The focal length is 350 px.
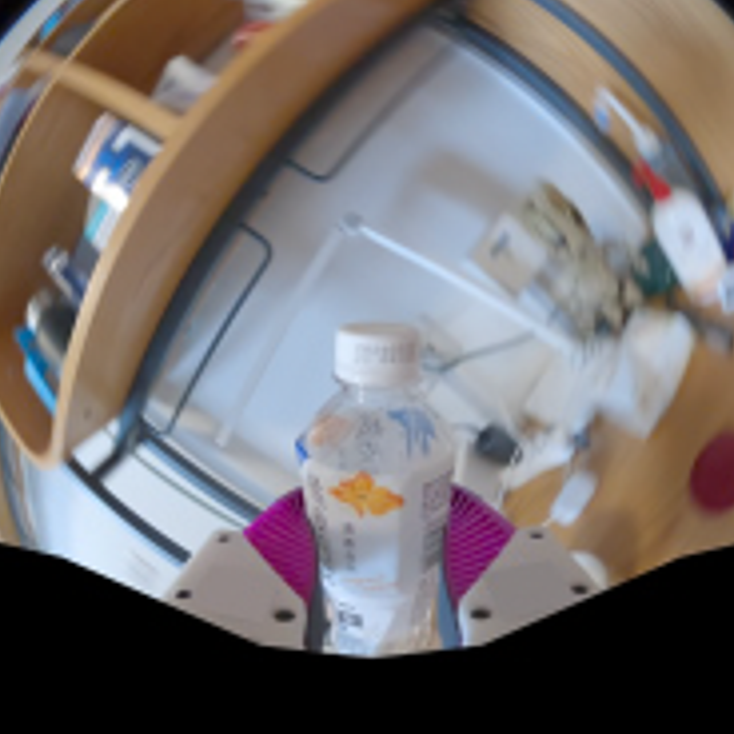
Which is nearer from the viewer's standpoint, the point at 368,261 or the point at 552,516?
the point at 552,516

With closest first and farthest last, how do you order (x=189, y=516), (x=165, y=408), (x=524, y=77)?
(x=524, y=77) < (x=165, y=408) < (x=189, y=516)

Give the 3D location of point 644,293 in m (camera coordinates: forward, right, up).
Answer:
(0.366, 0.393, 0.096)

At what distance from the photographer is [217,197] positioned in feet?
0.931

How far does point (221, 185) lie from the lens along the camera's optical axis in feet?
0.897

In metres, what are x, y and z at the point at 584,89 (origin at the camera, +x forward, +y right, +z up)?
(0.308, 0.330, 0.410)

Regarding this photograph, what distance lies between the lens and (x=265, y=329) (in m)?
0.491

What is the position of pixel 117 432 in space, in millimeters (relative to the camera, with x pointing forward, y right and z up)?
(397, -356, -102)

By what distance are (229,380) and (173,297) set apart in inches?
7.82

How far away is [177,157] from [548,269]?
1.550 ft

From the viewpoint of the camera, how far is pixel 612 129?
0.342m

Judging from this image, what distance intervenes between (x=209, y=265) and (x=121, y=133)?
0.589ft

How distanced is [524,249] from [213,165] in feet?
1.261

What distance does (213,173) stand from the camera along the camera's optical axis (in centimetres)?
24.3

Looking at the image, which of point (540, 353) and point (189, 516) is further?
point (189, 516)

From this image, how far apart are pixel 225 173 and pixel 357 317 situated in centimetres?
27.3

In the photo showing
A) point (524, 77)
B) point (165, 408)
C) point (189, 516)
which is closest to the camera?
point (524, 77)

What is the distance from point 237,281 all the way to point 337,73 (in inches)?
12.34

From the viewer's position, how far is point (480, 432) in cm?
44.6

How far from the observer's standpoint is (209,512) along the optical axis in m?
0.587

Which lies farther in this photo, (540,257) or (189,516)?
(189,516)

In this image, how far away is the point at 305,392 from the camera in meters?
0.517

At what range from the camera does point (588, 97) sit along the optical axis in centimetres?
31.8
